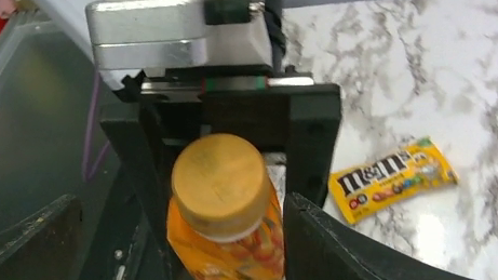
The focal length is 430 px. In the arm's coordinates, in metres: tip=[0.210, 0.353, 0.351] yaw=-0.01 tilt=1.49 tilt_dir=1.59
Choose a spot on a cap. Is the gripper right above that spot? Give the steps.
Cap: pixel (219, 172)
Where the gripper would land: (211, 243)
Error right in the image ~ 0.011 m
Error up in the image ~ 0.020 m
Image right, in the arm's axes = (cos(yaw), sin(yaw)) = (cos(-0.01), sin(-0.01)) = (1.000, -0.010)
Image up, in the arm's axes = (-sin(yaw), cos(yaw)) = (0.010, 1.000)
Move = error right * image right + error up * image up = 0.011 * (1.000, -0.010) + 0.020 * (0.010, 1.000) = (0.011, 0.020) m
Goal = tip + move = (0.210, 0.353) + (0.011, 0.020) = (0.221, 0.373) m
Length of the move = sqrt(0.011**2 + 0.020**2) = 0.023 m
Lined up (within 0.02 m)? 0.023 >= 0.02, so no
